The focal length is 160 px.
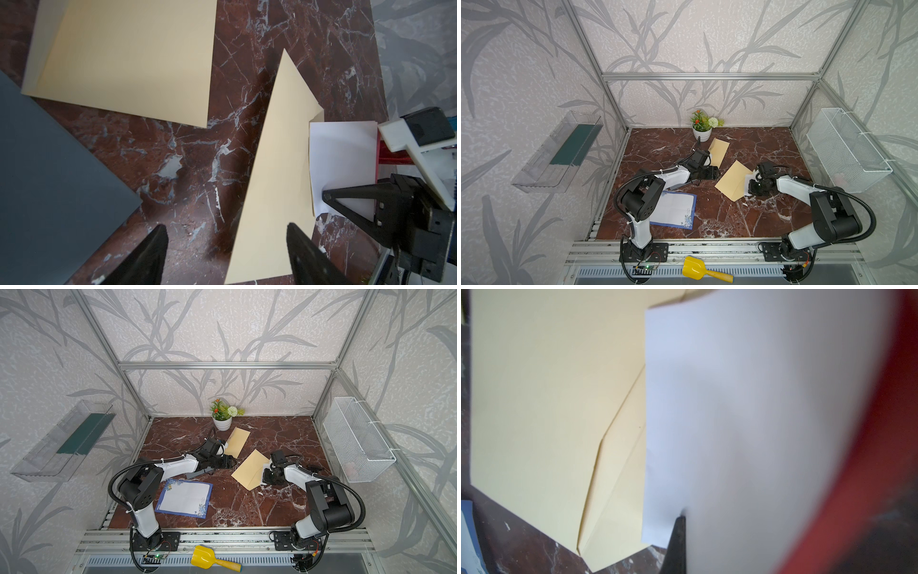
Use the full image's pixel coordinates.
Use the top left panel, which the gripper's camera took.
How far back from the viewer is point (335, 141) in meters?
0.218

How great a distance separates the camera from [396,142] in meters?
0.168

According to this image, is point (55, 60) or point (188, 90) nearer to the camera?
point (55, 60)

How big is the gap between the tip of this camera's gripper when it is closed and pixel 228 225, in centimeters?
6.3

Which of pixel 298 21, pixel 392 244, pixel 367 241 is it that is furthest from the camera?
pixel 367 241

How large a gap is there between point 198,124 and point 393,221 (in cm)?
23.1

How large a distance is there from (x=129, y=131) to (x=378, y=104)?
1.728ft

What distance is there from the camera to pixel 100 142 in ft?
0.345

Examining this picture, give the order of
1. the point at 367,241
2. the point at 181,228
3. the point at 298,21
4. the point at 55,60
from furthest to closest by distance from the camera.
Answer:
the point at 367,241 > the point at 298,21 > the point at 181,228 > the point at 55,60

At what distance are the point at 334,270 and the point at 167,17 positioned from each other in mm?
181

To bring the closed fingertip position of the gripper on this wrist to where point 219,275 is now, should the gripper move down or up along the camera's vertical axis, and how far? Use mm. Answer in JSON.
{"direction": "down", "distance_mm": 63}

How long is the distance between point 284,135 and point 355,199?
0.130 m

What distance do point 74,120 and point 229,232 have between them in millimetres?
145

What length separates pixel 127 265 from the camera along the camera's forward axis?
6.6cm

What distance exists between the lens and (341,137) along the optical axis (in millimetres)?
215

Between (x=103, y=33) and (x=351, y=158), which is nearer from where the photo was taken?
(x=103, y=33)

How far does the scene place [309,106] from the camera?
0.228 meters

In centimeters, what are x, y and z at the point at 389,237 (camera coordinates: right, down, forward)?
(18.2, 10.1, 17.9)

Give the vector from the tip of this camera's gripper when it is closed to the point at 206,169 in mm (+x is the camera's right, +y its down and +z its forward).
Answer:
(-19, -27, 49)

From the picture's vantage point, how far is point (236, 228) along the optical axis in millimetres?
158

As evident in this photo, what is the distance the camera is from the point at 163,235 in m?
0.091

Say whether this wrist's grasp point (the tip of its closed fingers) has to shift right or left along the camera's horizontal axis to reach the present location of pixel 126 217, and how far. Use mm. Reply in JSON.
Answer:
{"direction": "left", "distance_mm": 70}

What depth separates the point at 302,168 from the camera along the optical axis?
0.217 meters

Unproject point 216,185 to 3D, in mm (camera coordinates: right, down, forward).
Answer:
(-10, 38, 149)

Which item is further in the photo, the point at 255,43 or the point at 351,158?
the point at 351,158

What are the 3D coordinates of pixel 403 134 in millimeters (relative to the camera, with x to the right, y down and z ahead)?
(181, -7, 164)

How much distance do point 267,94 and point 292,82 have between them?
0.038m
